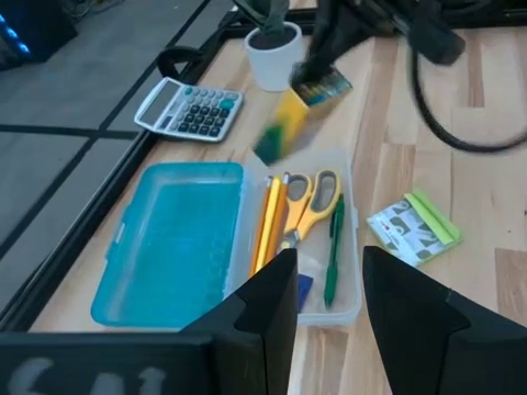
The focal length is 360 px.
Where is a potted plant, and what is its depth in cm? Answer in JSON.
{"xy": [273, 40], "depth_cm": 58.0}
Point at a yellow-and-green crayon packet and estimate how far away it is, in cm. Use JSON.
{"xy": [310, 99], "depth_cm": 31.5}
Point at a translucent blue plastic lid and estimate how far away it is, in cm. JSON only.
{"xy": [168, 252], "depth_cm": 43.8}
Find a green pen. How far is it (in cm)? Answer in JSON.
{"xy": [337, 217], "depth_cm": 41.0}
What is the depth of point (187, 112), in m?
0.586
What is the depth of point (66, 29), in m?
3.360
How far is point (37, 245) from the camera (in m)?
1.806
